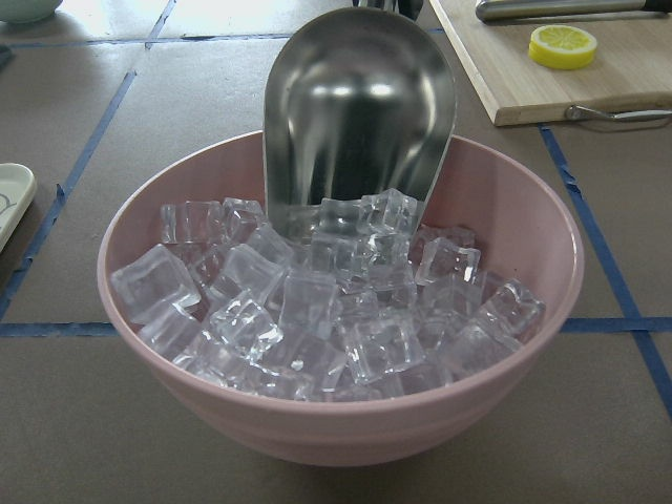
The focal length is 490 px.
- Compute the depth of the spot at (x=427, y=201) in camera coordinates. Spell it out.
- twenty-five centimetres
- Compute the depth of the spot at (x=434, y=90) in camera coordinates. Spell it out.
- twenty-four centimetres
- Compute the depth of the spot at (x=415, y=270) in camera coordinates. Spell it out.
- twenty-five centimetres
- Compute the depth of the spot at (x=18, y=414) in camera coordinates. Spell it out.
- twenty-seven centimetres
